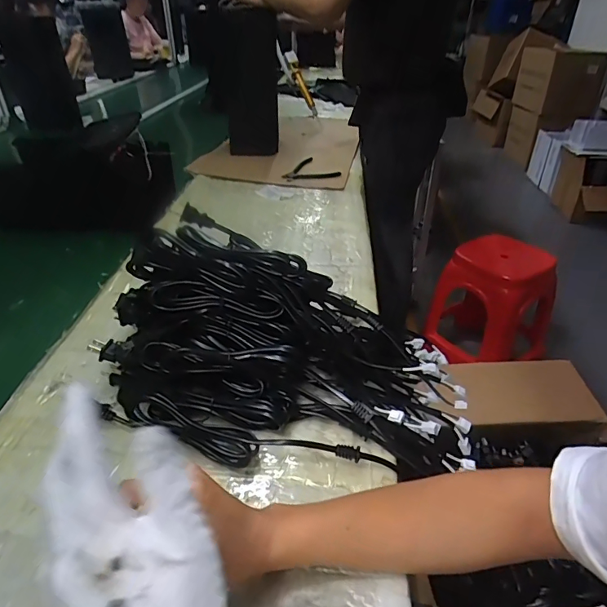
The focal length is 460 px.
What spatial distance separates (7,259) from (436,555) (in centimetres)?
83.0

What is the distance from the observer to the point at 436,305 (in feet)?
5.21

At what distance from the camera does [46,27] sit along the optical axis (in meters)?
1.55

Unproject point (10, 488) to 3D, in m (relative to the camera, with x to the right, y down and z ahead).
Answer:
(-0.267, 0.168, 0.416)

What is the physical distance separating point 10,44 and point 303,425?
5.829ft

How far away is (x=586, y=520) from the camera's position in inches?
12.19

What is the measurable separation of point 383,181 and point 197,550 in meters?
1.34

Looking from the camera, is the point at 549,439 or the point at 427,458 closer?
the point at 427,458

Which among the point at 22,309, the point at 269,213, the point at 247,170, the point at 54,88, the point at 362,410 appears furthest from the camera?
the point at 54,88

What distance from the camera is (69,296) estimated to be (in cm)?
84.8

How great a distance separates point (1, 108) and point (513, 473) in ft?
6.58

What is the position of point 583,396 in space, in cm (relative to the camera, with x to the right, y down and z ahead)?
(55.9, 18.5, 91.0)

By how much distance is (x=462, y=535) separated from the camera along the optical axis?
350mm

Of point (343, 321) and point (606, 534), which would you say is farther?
point (343, 321)

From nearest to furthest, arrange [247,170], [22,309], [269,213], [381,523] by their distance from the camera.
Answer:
[381,523] < [22,309] < [269,213] < [247,170]

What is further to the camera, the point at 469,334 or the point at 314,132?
the point at 469,334

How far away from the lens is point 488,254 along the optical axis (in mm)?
1488

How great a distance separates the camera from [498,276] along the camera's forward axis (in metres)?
1.39

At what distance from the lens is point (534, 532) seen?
13.58 inches

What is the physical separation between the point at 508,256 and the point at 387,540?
1330 mm

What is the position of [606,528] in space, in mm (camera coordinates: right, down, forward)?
(196, 145, 295)

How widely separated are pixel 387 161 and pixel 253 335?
1.02m

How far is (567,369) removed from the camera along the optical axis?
3.106ft
